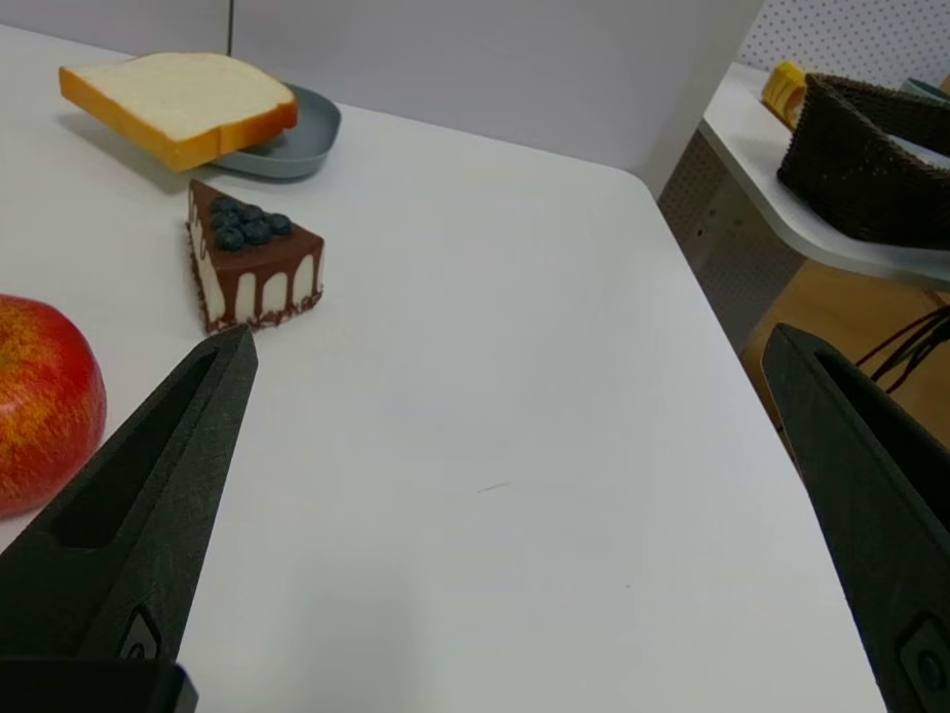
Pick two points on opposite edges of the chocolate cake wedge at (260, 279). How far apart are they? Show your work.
Actual size ~ 6.6 cm
Edges: (251, 204), (266, 325)
Size in pixels = sqrt((266 - 251)**2 + (325 - 204)**2) = 122 px
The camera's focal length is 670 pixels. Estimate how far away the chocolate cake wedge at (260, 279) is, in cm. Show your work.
Depth = focal length * actual size / size in pixels = 670 * 6.6 / 122 = 36.2 cm
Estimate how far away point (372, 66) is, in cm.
58.6
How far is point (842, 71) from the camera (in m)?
1.073
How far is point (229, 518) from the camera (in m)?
0.287
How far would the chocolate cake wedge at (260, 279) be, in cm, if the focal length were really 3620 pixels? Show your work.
Depth = focal length * actual size / size in pixels = 3620 * 6.6 / 122 = 195.8 cm
